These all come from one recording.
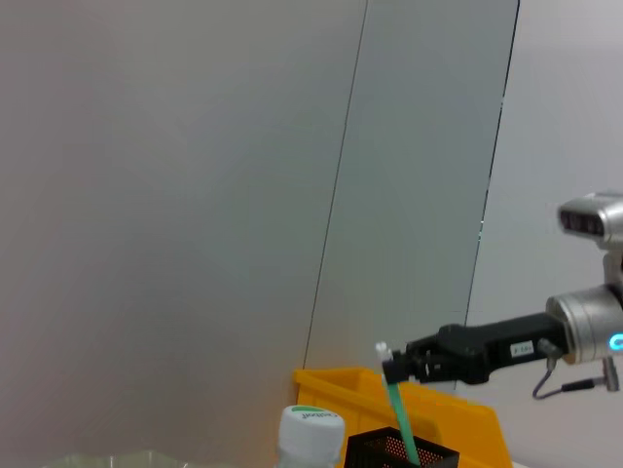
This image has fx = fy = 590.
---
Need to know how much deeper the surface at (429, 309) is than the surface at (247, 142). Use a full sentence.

From the camera, the surface at (429, 309) is more distant than the surface at (247, 142) by 0.324m.

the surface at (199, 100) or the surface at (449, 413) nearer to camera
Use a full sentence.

Of the surface at (199, 100) and the surface at (449, 413), nearest the camera position is the surface at (199, 100).

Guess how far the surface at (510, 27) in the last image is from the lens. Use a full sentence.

The camera sees the surface at (510, 27) in the last image at a depth of 1.011m.

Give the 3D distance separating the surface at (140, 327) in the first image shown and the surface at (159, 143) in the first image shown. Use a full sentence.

A string stretched from the surface at (140, 327) in the first image shown to the surface at (159, 143) in the first image shown would measure 0.163m.

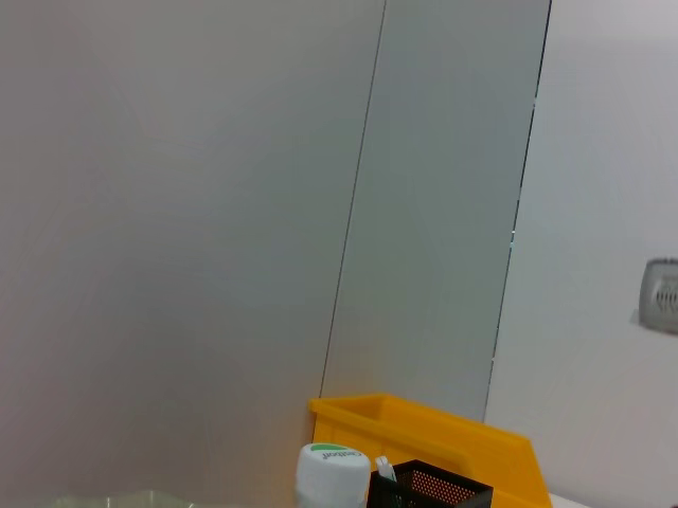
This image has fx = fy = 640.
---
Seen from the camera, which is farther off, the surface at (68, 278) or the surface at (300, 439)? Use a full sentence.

Of the two, the surface at (68, 278) and the surface at (300, 439), the farther is the surface at (300, 439).

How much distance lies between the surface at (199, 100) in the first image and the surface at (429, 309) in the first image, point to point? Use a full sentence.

The actual distance between the surface at (199, 100) in the first image and the surface at (429, 309) in the first image is close to 0.530m.

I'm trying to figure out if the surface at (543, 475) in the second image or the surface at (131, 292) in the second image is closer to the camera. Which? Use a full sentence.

The nearer to the camera, of the surface at (543, 475) in the second image and the surface at (131, 292) in the second image, is the surface at (131, 292) in the second image.

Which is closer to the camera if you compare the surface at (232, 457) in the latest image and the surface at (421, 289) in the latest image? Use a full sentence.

Between the surface at (232, 457) in the latest image and the surface at (421, 289) in the latest image, the one that comes first in depth is the surface at (232, 457) in the latest image.

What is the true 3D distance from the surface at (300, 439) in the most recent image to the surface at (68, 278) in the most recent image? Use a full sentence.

The distance of the surface at (300, 439) in the most recent image from the surface at (68, 278) in the most recent image is about 0.320m.

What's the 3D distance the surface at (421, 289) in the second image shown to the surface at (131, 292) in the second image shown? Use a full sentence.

Measured in 3D, the distance from the surface at (421, 289) in the second image shown to the surface at (131, 292) in the second image shown is 0.422m.

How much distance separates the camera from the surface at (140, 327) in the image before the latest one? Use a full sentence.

The surface at (140, 327) in the image before the latest one has a depth from the camera of 0.530m.

